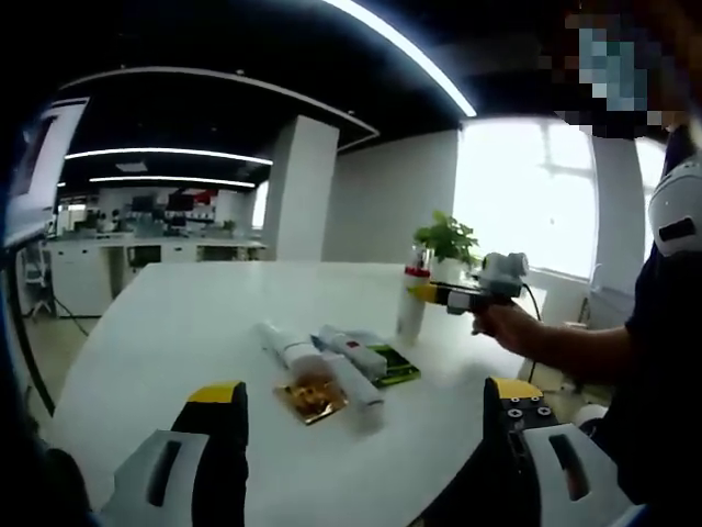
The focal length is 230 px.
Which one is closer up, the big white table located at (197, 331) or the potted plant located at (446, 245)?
The big white table
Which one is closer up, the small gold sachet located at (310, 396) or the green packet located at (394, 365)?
The small gold sachet
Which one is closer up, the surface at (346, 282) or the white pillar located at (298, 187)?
The surface at (346, 282)
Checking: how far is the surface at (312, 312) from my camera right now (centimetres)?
Roughly 48.9 cm
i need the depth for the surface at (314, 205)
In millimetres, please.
Roughly 3270 mm
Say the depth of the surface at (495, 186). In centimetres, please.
Roughly 215.2 cm
